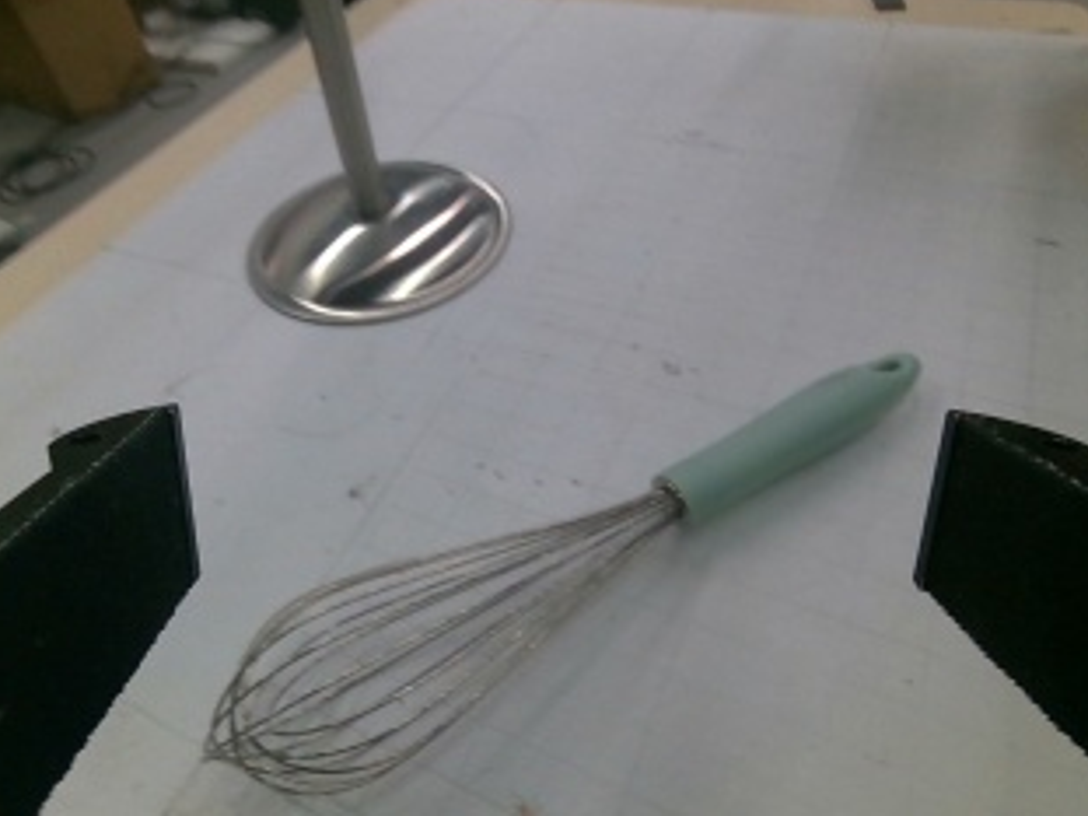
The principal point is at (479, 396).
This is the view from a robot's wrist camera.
Operator: What is the position of the pale green handle expressed in the camera frame? Axes: x right, y up, z forward. Answer in centimeters.
Robot: (12.8, -0.7, 28.0)
Operator: Where is the whisk located with respect to the camera? Answer as x, y, z in centimeters, with axes x right, y up, z forward.
Robot: (-3.3, -8.8, 25.9)
